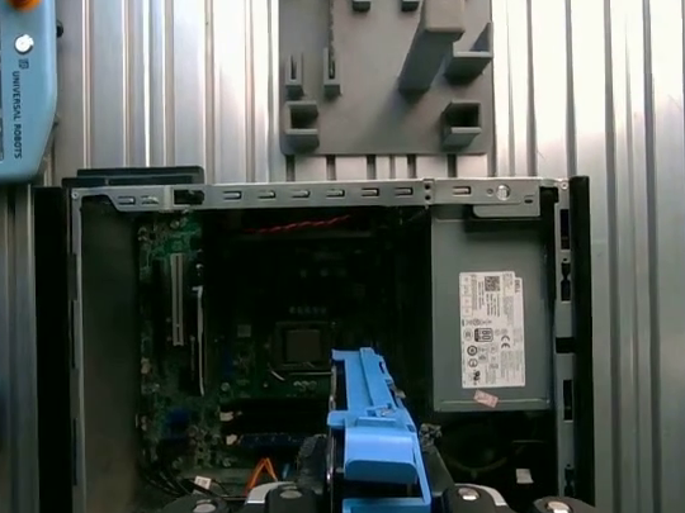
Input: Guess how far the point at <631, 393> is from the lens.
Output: About 490 mm.
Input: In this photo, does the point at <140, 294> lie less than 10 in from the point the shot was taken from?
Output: nope
